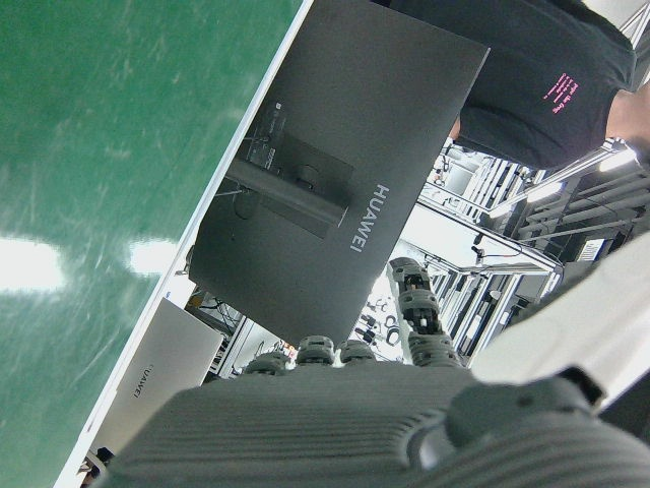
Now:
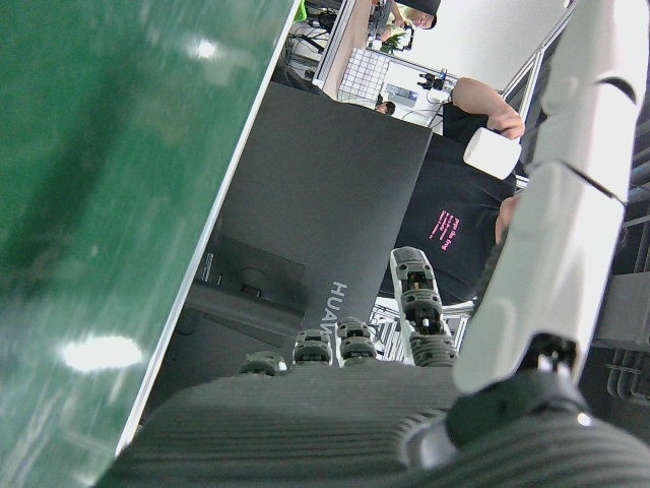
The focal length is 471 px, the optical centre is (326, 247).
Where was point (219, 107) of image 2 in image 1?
out of view
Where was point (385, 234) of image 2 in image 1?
[431, 144]
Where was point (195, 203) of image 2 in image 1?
[260, 49]
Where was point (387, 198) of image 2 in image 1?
[437, 110]
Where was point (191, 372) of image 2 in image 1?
[245, 252]
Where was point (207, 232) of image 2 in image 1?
[268, 84]
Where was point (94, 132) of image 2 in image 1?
out of view
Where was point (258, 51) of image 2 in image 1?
out of view
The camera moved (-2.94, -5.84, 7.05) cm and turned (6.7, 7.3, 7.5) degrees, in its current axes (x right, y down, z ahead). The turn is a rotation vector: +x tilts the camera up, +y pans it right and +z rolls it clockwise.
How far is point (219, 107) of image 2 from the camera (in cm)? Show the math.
In image 1: out of view, so can't triangulate
Estimated depth ≈ 20.7 cm
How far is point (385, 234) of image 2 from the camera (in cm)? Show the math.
In image 1: (431, 144)
Lens distortion: small
Corrected for the turn = (431, 144) rotated by (-6.7, -7.3, -7.5) degrees = (358, 193)
Parallax in y = 193 - 234 = -41 px
Pixels from centre = 193 - 247 = -54 px
Depth = (focal length × move down - pixels from centre × move ahead) / parallax = (471 × (-5.84) - (-54) × 7.05) / (-41) = (-2750.64 - (-380.7)) / (-41) = -2369.94 / (-41) = 57.8 cm
